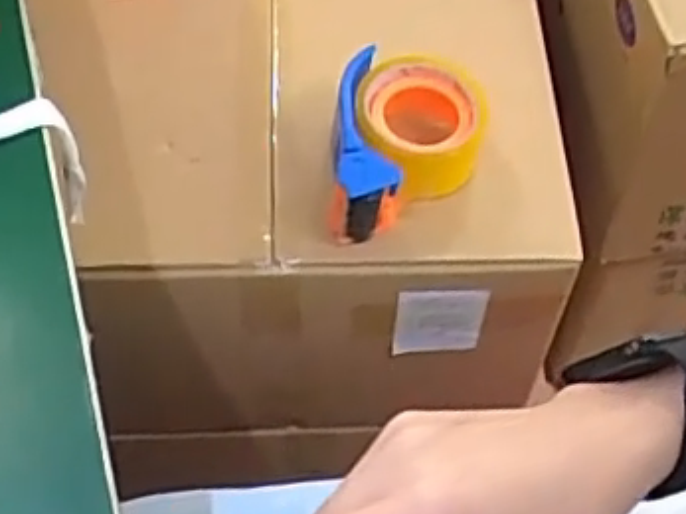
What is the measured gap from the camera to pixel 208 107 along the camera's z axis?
82.1 centimetres

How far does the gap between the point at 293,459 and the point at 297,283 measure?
28.4cm

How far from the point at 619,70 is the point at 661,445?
60.1 centimetres

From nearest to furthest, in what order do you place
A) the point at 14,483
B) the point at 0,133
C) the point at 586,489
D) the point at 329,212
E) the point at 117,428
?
1. the point at 586,489
2. the point at 14,483
3. the point at 0,133
4. the point at 329,212
5. the point at 117,428

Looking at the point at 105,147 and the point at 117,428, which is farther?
the point at 117,428

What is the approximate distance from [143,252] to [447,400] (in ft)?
1.00

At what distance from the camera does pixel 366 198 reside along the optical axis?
2.393 feet

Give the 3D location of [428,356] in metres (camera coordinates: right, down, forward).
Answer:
(0.068, 0.080, 0.875)

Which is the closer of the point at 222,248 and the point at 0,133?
the point at 0,133

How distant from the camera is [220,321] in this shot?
0.82m

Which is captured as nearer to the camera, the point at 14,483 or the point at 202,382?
the point at 14,483

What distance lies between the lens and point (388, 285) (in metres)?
0.78

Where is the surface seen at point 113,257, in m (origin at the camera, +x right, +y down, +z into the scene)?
(-0.155, 0.001, 0.745)

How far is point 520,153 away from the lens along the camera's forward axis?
86.0cm

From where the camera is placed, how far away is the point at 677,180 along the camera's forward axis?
0.94 meters

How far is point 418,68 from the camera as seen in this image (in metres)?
0.79

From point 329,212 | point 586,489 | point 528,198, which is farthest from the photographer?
point 528,198

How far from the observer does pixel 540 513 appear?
14.26 inches

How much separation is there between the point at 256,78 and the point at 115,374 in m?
0.26

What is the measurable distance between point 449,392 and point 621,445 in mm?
528

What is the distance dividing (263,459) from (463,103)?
40.0 cm

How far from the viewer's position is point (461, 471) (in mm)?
357

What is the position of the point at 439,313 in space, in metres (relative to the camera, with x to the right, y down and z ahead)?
(0.071, 0.041, 0.805)
